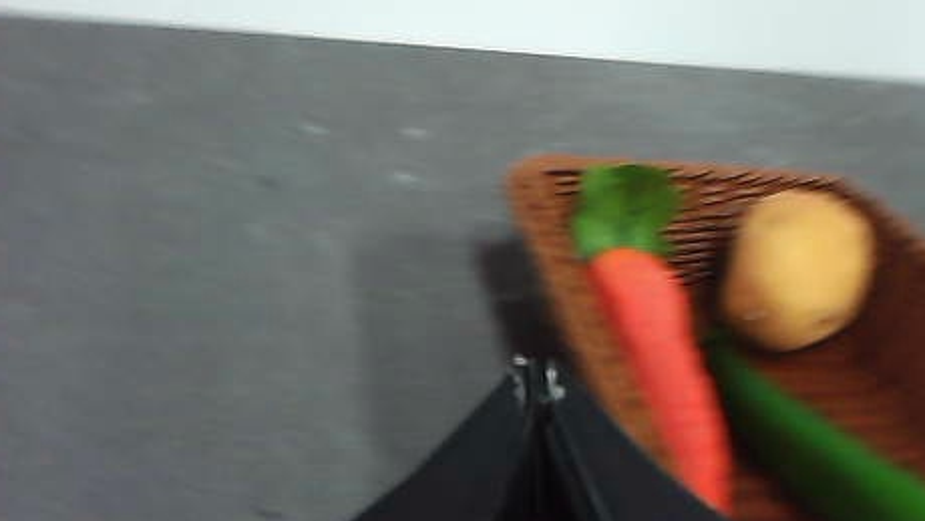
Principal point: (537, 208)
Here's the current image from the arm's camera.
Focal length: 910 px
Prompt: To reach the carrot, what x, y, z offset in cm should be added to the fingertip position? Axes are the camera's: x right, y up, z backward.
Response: [4.8, -3.0, -20.9]

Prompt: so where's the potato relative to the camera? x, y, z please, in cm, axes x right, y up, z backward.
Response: [10.9, -2.5, -38.3]

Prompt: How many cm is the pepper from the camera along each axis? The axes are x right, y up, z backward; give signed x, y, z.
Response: [10.7, -9.2, -30.0]

